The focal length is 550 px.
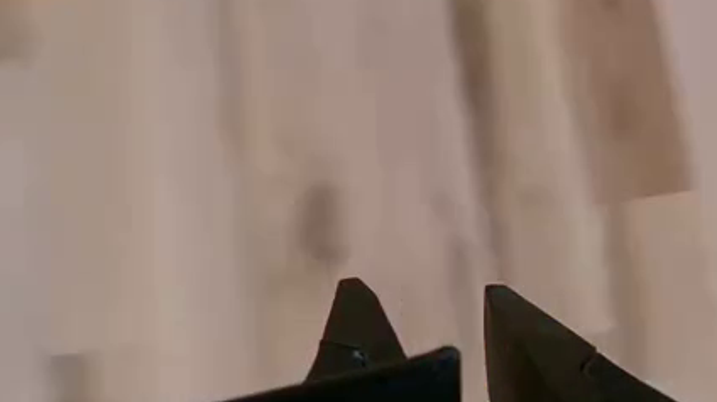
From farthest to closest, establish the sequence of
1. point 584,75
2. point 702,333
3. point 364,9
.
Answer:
1. point 364,9
2. point 584,75
3. point 702,333

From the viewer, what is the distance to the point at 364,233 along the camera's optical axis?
22.1cm

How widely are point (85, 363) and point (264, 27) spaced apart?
15.4cm

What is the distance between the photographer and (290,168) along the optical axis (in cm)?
23.0

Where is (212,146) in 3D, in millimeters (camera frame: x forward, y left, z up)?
(237, 59, 23)

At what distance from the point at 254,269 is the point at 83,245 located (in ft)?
0.235

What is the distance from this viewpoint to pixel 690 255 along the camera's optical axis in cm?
19.8

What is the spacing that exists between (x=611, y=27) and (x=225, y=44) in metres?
0.162

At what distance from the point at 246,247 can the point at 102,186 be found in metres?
0.066

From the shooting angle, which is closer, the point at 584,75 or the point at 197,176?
the point at 584,75

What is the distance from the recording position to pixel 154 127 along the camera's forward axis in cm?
24.3

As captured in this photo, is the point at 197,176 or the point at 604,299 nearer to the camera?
the point at 604,299

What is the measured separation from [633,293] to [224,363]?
0.162m

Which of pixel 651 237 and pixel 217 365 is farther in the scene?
pixel 217 365

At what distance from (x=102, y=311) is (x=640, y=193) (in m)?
0.220

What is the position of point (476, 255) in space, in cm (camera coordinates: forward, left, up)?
(21.2, -4.7, -2.2)

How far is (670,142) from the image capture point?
0.674 ft

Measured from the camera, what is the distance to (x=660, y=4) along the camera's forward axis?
8.44 inches

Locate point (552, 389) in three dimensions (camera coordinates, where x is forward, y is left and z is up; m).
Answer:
(0.068, -0.025, -0.025)

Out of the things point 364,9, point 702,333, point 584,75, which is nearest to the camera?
point 702,333

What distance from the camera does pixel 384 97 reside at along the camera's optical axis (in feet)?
0.749

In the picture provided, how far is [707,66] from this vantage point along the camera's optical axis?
20.7 cm

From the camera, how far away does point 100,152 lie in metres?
0.245
